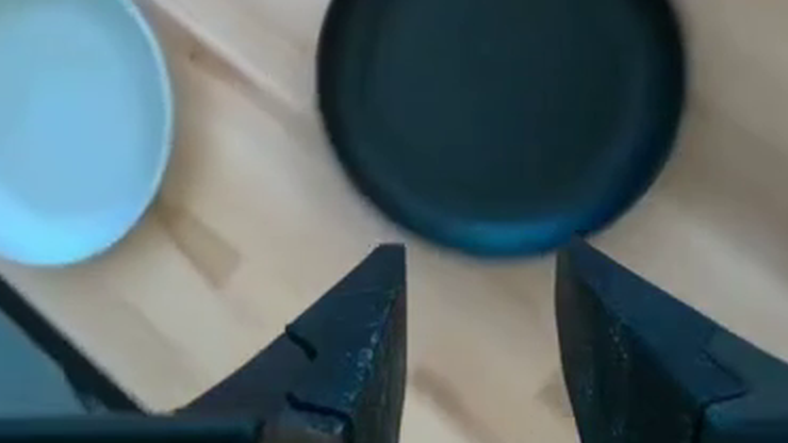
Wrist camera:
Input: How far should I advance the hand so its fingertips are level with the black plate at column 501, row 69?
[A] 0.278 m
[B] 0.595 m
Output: A
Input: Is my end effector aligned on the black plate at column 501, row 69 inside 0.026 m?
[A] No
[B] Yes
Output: A
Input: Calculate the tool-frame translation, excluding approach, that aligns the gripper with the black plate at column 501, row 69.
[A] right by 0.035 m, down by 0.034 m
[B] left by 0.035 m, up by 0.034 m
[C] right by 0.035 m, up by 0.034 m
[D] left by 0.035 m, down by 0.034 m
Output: A
